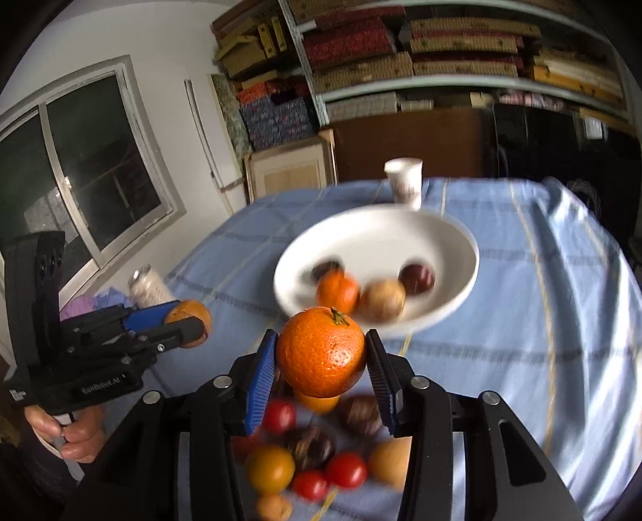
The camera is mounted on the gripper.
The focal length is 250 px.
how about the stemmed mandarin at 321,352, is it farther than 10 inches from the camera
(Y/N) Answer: N
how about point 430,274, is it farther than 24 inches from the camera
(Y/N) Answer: N
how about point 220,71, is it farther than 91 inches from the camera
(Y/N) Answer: N
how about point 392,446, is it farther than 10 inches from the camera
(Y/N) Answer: N
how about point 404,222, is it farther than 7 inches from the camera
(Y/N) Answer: Y
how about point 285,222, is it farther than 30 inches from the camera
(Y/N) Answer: N
